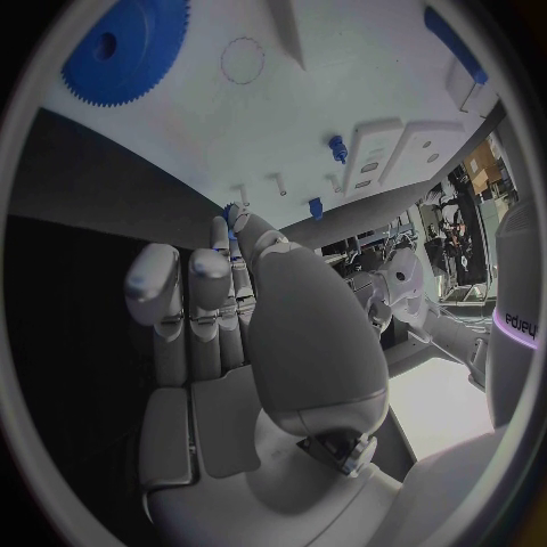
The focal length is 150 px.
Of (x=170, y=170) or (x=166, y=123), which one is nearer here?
(x=166, y=123)

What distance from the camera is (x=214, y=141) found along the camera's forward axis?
0.302ft

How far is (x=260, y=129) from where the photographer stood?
0.094 meters

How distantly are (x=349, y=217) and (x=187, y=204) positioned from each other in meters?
0.365

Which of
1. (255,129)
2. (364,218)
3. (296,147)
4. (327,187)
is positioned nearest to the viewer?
(255,129)

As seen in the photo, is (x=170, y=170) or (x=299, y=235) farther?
(x=299, y=235)

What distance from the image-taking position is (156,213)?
0.145 m

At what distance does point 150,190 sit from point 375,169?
25.5cm

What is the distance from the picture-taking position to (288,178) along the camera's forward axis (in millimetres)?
161

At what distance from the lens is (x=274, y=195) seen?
0.187 meters

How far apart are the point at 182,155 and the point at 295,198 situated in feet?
0.515

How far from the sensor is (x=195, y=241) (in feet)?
0.818

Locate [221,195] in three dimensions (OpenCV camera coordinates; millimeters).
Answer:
(-53, -68, 154)

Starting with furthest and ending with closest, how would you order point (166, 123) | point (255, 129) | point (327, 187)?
point (327, 187) > point (255, 129) > point (166, 123)

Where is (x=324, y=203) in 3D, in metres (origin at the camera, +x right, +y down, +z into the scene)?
(0.092, -0.095, 0.240)

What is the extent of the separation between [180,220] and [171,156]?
0.102m

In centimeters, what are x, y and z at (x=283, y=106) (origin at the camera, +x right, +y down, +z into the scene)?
(0.9, -9.1, 8.0)

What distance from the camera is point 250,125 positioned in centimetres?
8.9

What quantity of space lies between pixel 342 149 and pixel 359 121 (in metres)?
0.027

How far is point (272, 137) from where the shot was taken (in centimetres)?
10.3

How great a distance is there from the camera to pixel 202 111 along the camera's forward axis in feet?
0.221

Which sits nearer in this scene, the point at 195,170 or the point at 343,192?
the point at 195,170

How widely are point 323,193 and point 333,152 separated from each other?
9.2 cm
